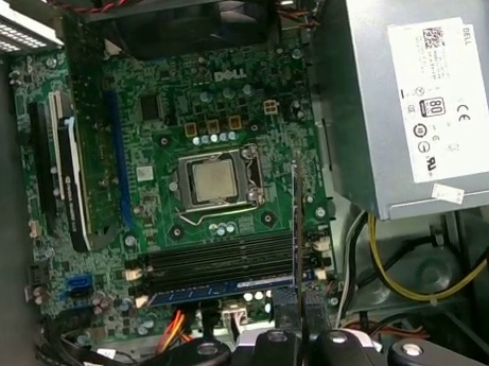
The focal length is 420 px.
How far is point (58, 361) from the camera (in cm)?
28.4
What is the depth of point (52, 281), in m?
0.337
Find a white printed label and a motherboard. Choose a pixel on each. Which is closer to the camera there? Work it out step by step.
White printed label: at (439, 81), depth ~ 20.7 cm
Motherboard: at (161, 163), depth ~ 34.5 cm
Comparison: 20.7 < 34.5
Closer: white printed label
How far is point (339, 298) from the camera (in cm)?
33.8
